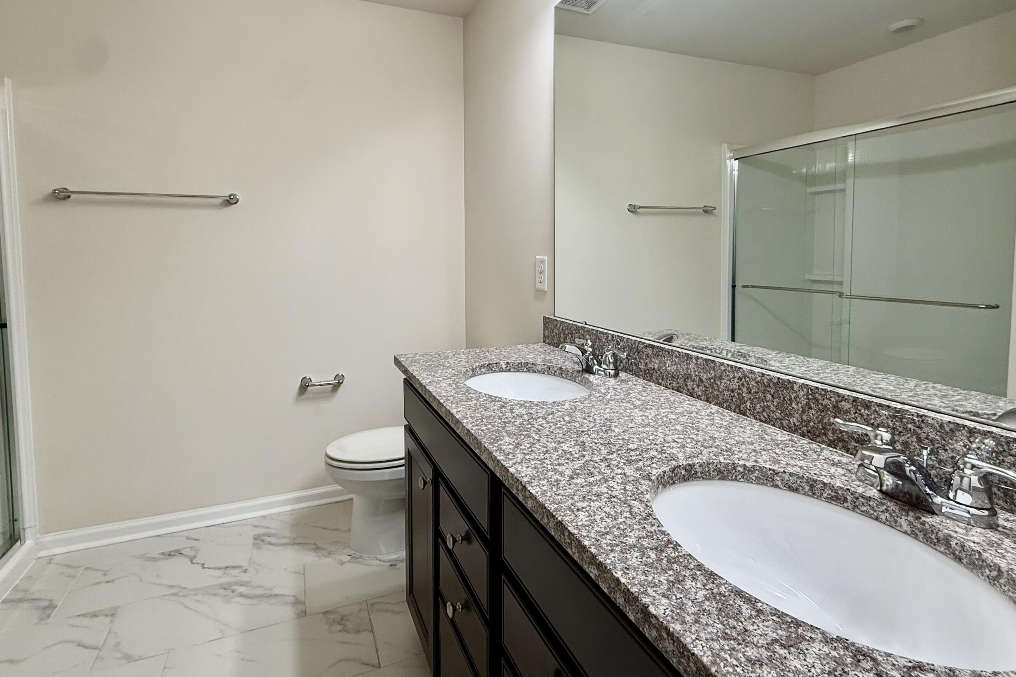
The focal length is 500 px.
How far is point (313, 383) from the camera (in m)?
2.356
